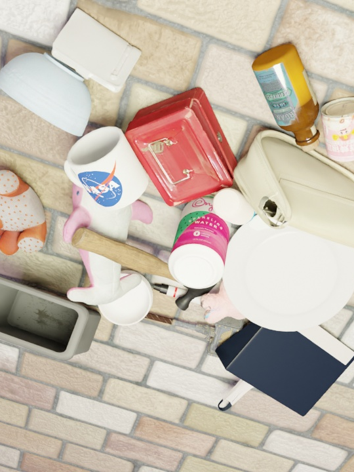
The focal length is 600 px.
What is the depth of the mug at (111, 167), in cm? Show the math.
Endpoints: (85, 134), (127, 206)
Real span ≈ 12.5 cm
Span in pixels = √((127 - 85)² + (206 - 134)²) = 83 px
Distance from the camera = focal length · real span / span in pixels = 600 · 12.5 / 83 = 90.4 cm
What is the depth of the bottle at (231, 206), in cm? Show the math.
Endpoints: (215, 194), (250, 220)
Real span ≈ 7.1 cm
Span in pixels = √((250 - 215)² + (220 - 194)²) = 44 px
Distance from the camera = focal length · real span / span in pixels = 600 · 7.1 / 44 = 96.8 cm
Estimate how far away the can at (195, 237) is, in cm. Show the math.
Endpoints: (212, 198), (186, 287)
Real span ≈ 15.3 cm
Span in pixels = √((212 - 186)² + (287 - 198)²) = 93 px
Distance from the camera = focal length · real span / span in pixels = 600 · 15.3 / 93 = 98.7 cm
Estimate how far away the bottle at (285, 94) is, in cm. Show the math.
Endpoints: (269, 48), (311, 144)
Real span ≈ 15.4 cm
Span in pixels = √((311 - 269)² + (144 - 48)²) = 105 px
Distance from the camera = focal length · real span / span in pixels = 600 · 15.4 / 105 = 88.0 cm
